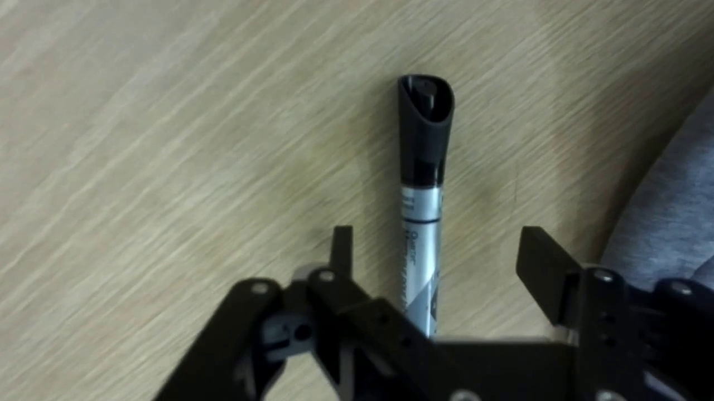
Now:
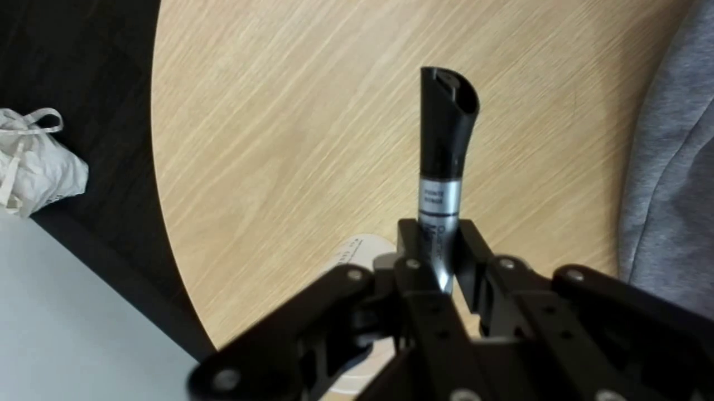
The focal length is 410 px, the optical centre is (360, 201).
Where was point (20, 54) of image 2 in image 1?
out of view
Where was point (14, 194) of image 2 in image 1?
out of view
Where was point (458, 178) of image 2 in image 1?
moved
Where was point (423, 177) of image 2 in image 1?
moved
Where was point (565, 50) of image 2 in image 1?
[508, 106]
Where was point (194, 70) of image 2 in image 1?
out of view
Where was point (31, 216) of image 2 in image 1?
out of view
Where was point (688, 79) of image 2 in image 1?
[708, 187]
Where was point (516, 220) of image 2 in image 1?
hidden
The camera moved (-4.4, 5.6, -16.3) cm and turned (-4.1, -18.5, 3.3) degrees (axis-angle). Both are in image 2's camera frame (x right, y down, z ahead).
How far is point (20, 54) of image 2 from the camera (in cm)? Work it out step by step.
Match in image 1: out of view, so can't triangulate
Estimated depth ≈ 127.7 cm
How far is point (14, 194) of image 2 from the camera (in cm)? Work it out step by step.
Match in image 1: out of view, so can't triangulate
Estimated depth ≈ 126.4 cm
